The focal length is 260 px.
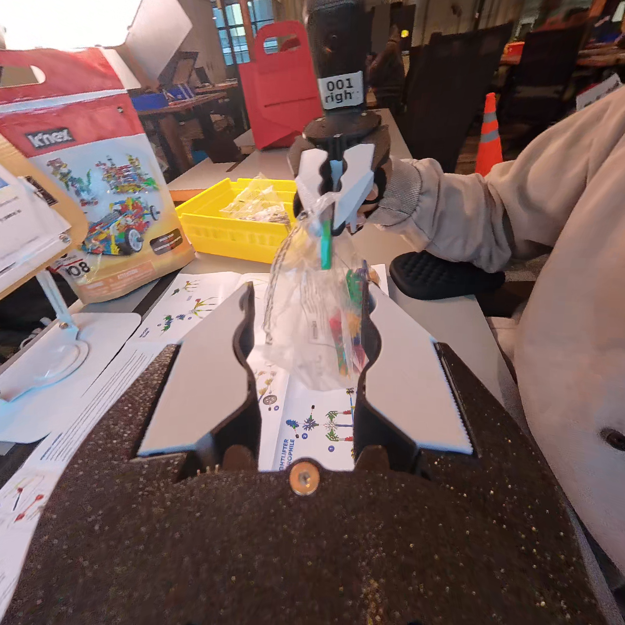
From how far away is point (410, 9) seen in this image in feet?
13.10

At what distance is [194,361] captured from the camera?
0.279 feet

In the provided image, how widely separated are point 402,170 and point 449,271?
203 mm

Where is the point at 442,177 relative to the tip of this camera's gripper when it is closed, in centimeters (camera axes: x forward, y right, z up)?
(19.0, 17.0, 16.2)

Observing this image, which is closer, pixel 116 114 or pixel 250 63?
pixel 116 114

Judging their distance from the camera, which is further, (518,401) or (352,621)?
(518,401)

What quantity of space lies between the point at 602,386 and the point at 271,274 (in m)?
0.29

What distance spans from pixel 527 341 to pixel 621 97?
10.34 inches

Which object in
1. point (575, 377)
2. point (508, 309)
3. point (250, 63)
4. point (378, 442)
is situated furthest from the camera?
point (250, 63)

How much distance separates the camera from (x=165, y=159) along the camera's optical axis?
113.70 inches

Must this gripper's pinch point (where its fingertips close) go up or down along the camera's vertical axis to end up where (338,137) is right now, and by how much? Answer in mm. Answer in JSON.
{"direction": "up", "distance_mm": 143}

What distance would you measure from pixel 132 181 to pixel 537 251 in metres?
0.66

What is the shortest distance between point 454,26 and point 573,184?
659.4 centimetres

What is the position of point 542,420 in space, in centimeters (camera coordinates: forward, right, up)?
(25.5, 22.4, -10.5)

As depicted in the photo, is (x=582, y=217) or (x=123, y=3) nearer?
(x=582, y=217)

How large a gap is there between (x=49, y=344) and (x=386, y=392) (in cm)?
59.0

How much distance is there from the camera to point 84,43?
512mm

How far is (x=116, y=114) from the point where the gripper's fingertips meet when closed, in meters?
0.51

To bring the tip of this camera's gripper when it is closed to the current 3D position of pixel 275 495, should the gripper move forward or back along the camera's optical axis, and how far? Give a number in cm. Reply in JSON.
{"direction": "back", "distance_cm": 10.3}

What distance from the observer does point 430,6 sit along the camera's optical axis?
14.587ft

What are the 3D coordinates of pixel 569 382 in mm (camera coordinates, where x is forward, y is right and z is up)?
(244, 240, -65)

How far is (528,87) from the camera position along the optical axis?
2.51 m

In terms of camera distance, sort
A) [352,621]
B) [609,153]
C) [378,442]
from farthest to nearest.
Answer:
[609,153] > [378,442] > [352,621]

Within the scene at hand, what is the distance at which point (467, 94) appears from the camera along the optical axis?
91.3 centimetres

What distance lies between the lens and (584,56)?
2217 mm

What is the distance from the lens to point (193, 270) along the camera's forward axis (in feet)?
1.90

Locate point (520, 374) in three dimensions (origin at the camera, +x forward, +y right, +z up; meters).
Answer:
(0.294, 0.233, -0.069)
